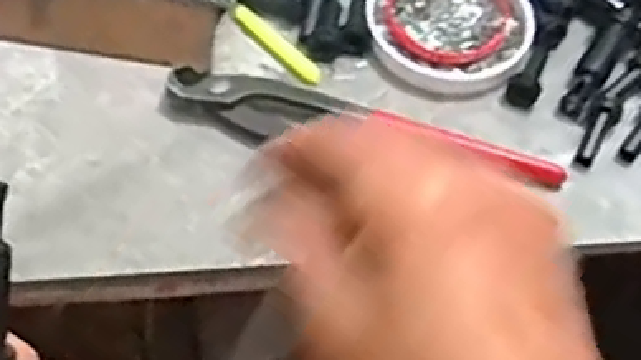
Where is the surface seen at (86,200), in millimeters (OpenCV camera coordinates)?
(-111, 10, 441)

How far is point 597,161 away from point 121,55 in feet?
0.843

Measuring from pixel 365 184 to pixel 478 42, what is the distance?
0.894 ft

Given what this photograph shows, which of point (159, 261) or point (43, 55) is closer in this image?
point (159, 261)

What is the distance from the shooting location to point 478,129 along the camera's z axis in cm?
49.0

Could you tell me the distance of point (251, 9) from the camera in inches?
20.19

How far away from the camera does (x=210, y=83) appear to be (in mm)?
469

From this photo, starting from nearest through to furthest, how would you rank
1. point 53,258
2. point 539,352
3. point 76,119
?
point 539,352 → point 53,258 → point 76,119

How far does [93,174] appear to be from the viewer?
45.1 cm

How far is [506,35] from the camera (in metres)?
0.510

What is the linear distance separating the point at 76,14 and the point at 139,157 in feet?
0.306

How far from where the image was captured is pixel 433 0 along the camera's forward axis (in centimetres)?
51.9

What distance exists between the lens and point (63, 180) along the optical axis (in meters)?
0.449

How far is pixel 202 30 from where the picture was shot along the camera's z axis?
492 mm

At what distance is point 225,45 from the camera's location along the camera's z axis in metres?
0.501

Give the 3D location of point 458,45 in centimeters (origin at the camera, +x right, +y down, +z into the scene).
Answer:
(7.6, -7.4, 50.5)

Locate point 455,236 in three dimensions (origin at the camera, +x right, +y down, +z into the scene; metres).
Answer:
(0.035, 0.015, 0.237)

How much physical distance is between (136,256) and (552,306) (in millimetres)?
226

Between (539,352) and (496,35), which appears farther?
(496,35)

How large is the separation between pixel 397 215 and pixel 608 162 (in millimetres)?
267

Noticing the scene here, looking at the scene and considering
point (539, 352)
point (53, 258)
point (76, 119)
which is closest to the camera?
point (539, 352)

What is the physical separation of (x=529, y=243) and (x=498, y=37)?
265 mm
